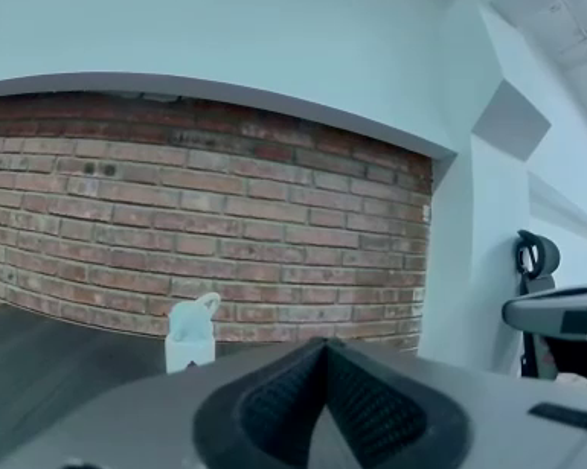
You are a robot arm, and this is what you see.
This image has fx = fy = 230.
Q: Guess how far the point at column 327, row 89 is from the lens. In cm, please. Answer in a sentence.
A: From the lens, the point at column 327, row 89 is about 53.7 cm away.
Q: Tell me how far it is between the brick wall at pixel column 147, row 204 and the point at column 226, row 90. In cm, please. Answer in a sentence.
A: Taking depth into account, the brick wall at pixel column 147, row 204 and the point at column 226, row 90 are 35.9 cm apart.
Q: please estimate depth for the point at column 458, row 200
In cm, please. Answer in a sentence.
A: Relative to the camera, the point at column 458, row 200 sits at a depth of 63.9 cm.
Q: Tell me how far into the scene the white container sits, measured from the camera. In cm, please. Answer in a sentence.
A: The distance from the camera to the white container is 34.1 cm.
